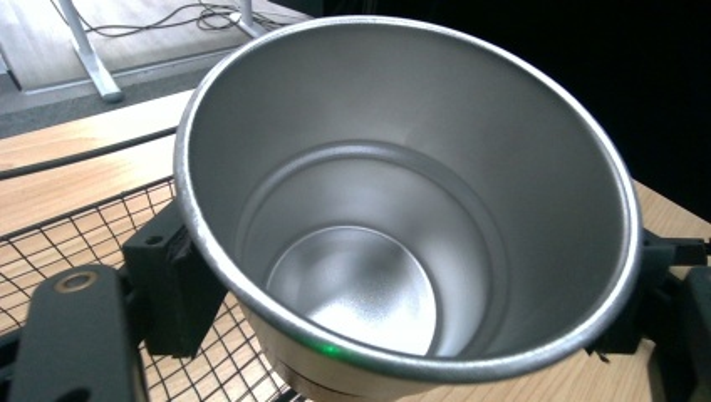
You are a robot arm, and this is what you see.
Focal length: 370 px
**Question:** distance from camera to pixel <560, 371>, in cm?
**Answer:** approx. 24.9 cm

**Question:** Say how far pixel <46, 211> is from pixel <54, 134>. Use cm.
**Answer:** approx. 10.1 cm

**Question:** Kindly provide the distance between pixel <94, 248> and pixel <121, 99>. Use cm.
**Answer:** approx. 140.5 cm

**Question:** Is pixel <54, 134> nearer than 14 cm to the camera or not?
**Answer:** no

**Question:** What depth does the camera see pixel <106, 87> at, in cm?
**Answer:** approx. 138.3 cm

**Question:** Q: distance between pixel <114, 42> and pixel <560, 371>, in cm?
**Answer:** approx. 200.8 cm

